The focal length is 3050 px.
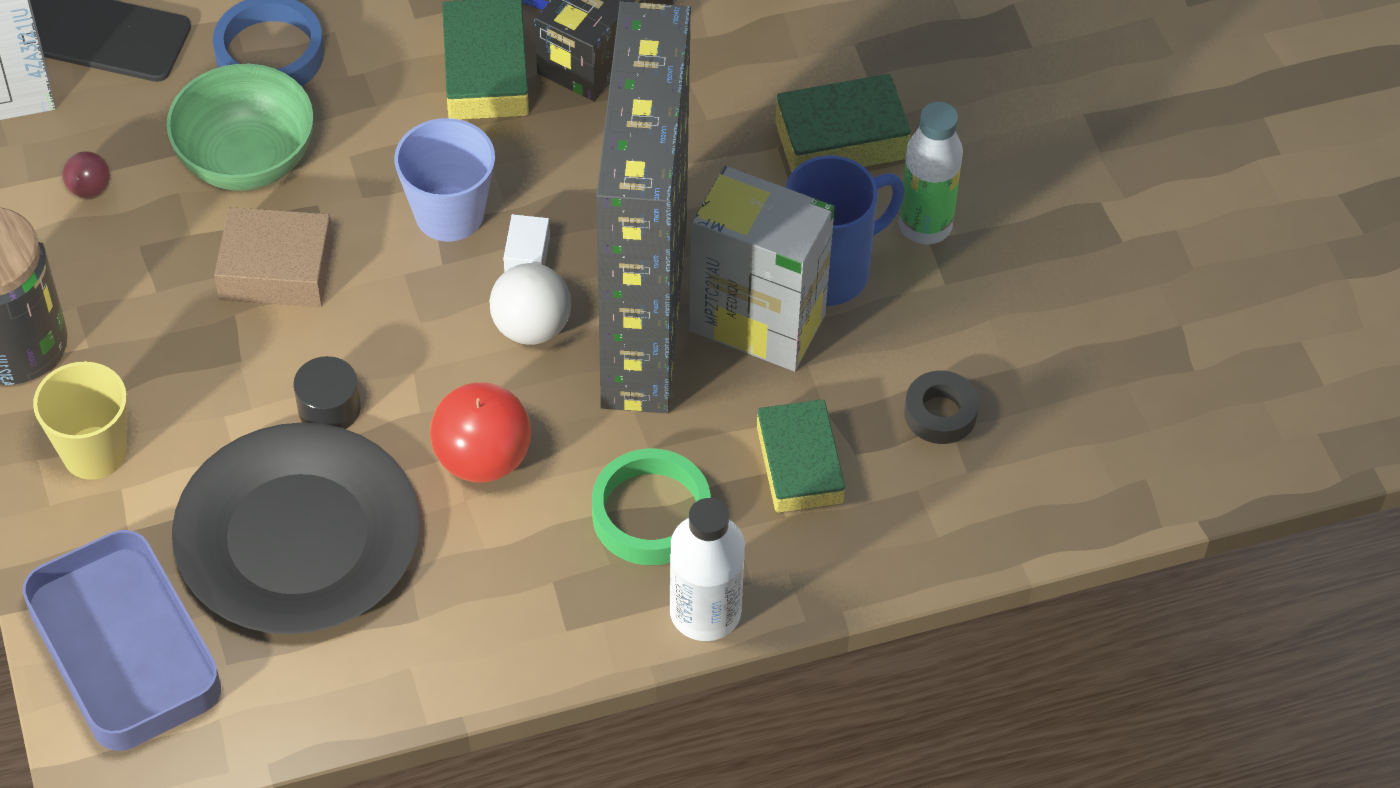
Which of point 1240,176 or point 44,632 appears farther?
point 1240,176

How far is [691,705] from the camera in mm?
3156

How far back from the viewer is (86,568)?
2.392 meters

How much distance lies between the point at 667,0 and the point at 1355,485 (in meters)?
0.742

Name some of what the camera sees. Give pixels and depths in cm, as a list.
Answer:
- sponge (844, 122): 260.4 cm
- box (759, 267): 241.3 cm

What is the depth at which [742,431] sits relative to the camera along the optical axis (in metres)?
2.476

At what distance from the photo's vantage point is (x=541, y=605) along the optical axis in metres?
2.384

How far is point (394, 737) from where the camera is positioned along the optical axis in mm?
2318

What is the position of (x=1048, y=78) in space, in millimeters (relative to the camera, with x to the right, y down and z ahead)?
(306, -277, 2686)

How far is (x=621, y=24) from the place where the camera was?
7.675ft

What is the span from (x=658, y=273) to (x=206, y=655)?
0.452m

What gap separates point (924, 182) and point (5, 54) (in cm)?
78.1

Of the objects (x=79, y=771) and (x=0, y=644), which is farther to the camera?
(x=0, y=644)

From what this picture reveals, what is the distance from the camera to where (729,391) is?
249.8 cm

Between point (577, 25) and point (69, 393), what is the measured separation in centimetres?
53.9

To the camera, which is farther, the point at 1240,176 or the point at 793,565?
the point at 1240,176

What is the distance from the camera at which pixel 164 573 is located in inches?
92.99

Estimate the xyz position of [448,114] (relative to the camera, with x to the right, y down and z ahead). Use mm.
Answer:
(-218, -242, 2644)
